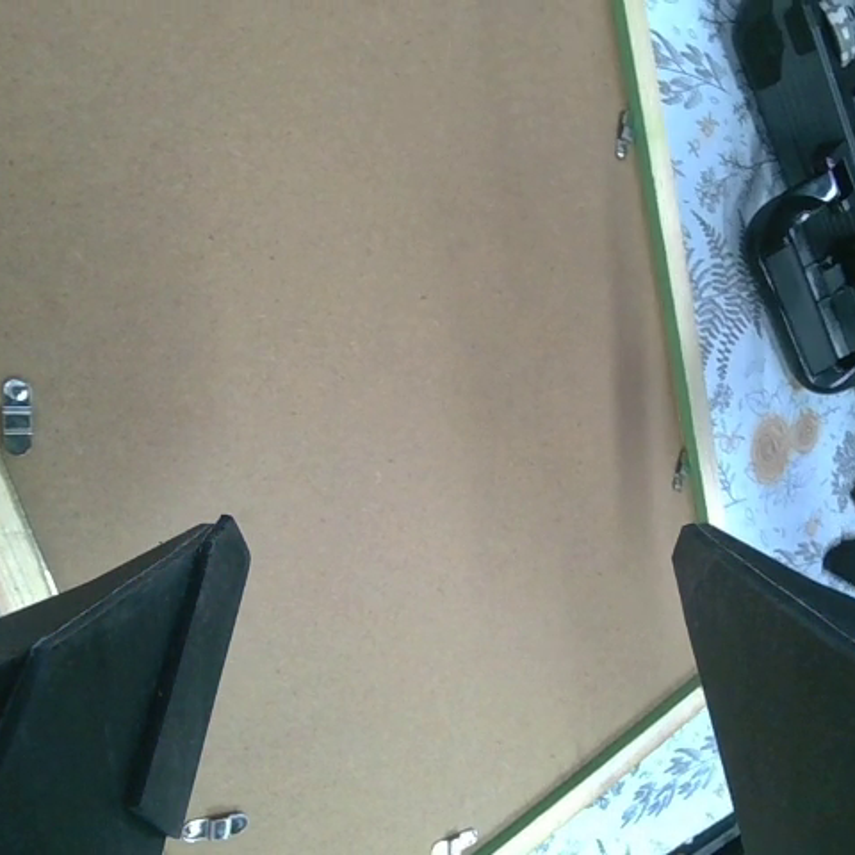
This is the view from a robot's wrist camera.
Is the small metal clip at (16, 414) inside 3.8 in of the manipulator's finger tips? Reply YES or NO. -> NO
